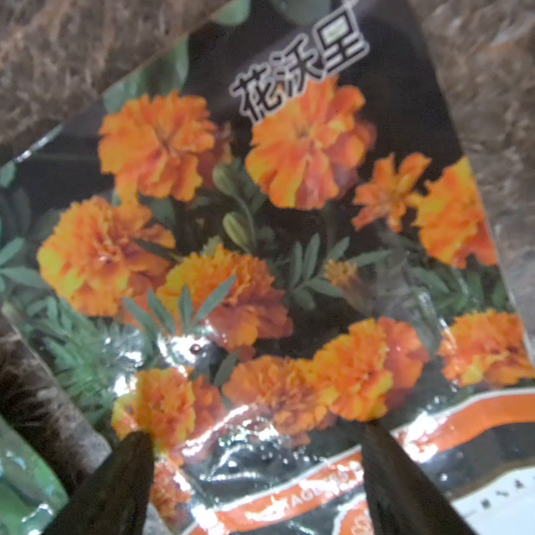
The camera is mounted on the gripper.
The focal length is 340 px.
The straight-line distance between the gripper tips and the marigold packet at [296, 267] is 5.0 cm.
